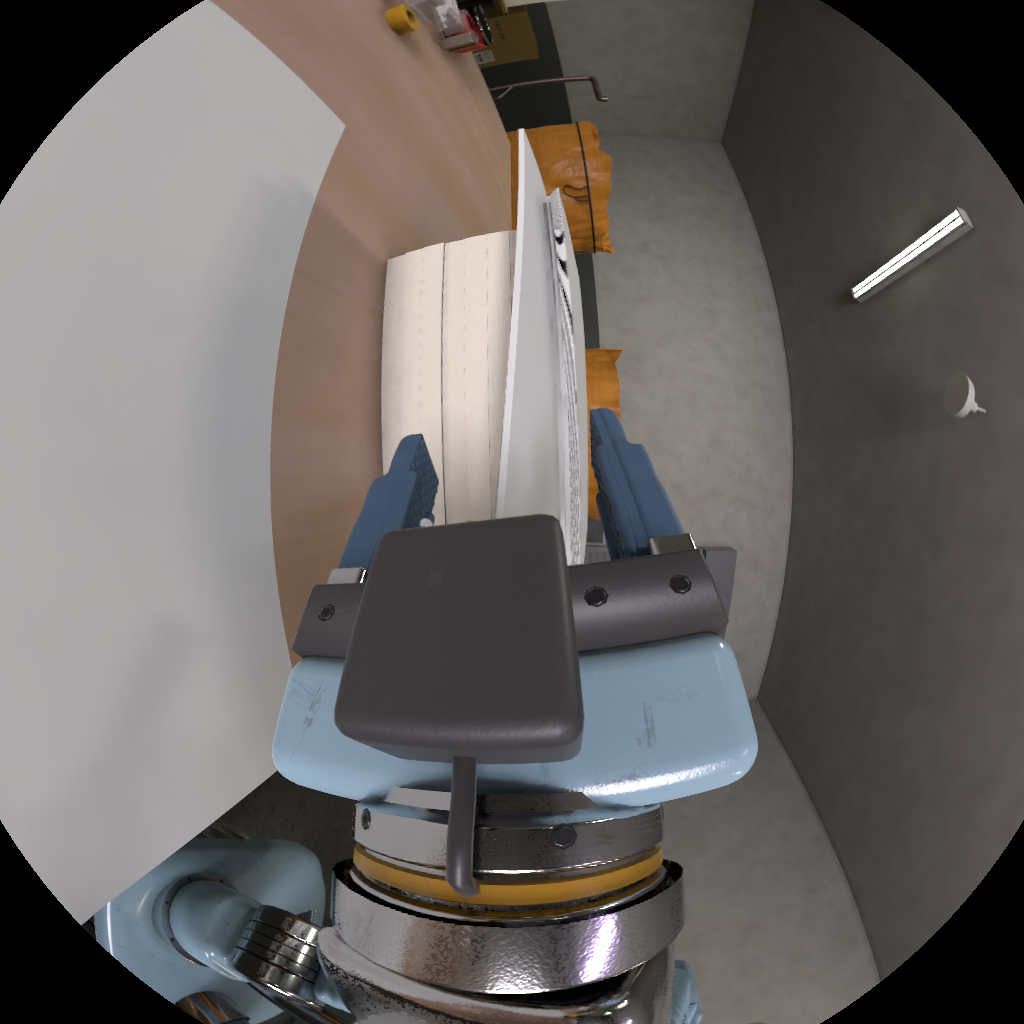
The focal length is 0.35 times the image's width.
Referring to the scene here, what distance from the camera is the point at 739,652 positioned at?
3.132 meters

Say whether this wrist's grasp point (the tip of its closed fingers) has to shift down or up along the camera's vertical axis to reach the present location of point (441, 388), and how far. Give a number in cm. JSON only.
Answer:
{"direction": "up", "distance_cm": 7.9}

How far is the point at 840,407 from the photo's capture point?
1918 millimetres

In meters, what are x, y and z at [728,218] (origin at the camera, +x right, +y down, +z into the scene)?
(2.450, -3.322, 2.579)

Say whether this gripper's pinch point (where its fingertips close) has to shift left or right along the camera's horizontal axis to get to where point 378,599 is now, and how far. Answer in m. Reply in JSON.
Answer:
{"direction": "left", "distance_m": 0.018}

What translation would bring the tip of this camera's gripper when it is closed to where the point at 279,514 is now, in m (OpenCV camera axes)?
(-0.152, 0.030, 0.048)

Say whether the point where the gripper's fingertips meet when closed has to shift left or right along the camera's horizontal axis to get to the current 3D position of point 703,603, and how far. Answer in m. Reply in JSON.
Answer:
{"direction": "right", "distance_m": 0.039}

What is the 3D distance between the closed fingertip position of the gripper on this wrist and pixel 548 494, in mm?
113

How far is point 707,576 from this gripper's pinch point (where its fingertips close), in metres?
0.107

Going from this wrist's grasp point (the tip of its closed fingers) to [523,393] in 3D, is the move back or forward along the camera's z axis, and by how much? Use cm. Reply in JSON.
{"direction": "forward", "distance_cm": 4.8}

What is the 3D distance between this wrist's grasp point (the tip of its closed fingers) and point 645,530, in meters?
0.082

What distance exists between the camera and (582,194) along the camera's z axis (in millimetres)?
1041

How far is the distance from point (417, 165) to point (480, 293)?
273 millimetres

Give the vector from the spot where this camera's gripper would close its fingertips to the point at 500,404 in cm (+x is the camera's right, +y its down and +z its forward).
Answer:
(-0.8, -6.0, 13.3)

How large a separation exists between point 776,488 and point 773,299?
2035mm

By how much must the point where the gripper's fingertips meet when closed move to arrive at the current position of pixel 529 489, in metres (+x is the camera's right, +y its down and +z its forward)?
(0.012, 0.014, 0.071)

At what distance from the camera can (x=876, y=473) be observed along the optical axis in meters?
1.550

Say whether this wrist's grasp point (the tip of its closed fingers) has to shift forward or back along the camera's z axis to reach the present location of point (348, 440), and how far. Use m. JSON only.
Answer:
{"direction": "forward", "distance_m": 0.117}

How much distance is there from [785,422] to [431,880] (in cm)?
399.7

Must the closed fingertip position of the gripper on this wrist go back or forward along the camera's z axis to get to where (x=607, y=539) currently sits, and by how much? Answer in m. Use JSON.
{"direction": "back", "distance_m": 0.034}
